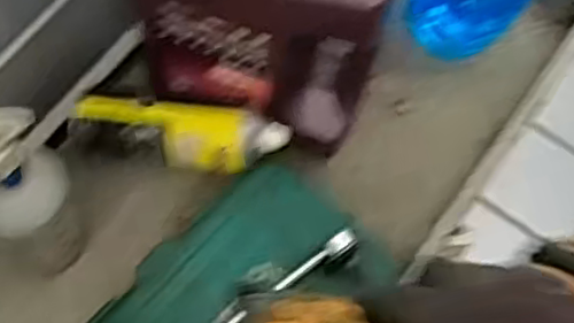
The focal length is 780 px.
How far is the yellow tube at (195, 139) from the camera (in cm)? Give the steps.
Edge pixels: (72, 117), (290, 138)
Actual size: about 19.0 cm
Size in pixels = sqrt((290 - 72)^2 + (138 - 117)^2) = 219 px
Distance from the camera = focal length * actual size / size in pixels = 780 * 19.0 / 219 = 67.7 cm
